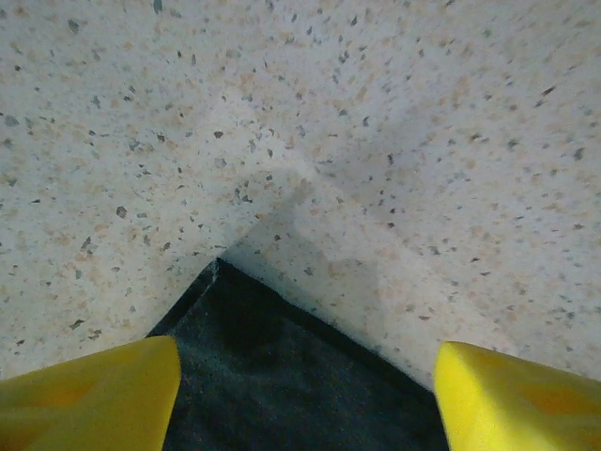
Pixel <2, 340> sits 11.5 centimeters from the camera.
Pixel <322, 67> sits 12.2 centimeters from the camera.
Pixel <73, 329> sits 11.8 centimeters from the camera.
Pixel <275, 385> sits 12.2 centimeters from the camera.
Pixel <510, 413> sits 6.1 centimeters from the camera.
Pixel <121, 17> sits 11.4 centimeters from the camera.
